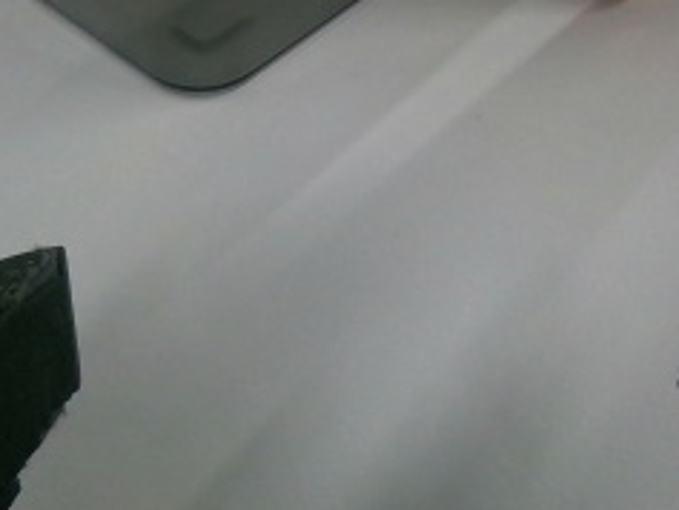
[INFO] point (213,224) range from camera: 16 cm
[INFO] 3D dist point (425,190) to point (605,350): 6 cm
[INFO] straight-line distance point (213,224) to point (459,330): 7 cm
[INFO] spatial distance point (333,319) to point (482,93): 9 cm
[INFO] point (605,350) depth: 15 cm
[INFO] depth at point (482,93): 20 cm
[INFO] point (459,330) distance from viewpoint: 15 cm
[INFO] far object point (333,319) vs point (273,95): point (273,95)
